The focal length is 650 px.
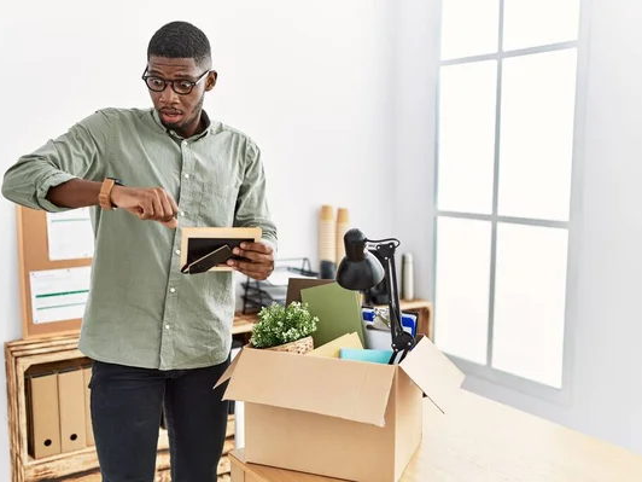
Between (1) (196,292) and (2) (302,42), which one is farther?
(2) (302,42)

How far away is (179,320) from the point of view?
1.66 metres

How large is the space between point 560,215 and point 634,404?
85cm

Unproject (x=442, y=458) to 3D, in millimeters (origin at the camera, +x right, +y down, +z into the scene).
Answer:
(269, 482, 1446)

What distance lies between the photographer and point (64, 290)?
2.62 m

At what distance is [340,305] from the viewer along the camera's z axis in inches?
61.6

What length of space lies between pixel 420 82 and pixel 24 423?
2498 mm

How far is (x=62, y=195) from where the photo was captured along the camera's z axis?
142 centimetres

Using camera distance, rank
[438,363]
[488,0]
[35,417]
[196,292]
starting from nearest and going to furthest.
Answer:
[438,363], [196,292], [35,417], [488,0]

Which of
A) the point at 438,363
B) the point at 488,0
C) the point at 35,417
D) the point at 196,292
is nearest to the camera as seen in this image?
the point at 438,363

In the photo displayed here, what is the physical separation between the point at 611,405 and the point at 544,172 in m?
1.05

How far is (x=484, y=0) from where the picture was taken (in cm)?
322

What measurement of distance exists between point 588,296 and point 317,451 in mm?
1846

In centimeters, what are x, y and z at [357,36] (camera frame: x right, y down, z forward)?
(20, -109, 348)

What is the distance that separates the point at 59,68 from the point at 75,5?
0.26 m

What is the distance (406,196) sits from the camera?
12.0 feet

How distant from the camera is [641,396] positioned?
8.52 ft

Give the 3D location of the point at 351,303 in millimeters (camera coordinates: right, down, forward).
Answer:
(73, 150, 1556)

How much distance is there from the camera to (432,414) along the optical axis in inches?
66.6

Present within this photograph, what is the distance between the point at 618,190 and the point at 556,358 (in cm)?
82

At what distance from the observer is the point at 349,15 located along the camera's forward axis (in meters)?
3.43

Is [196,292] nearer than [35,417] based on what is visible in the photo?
Yes
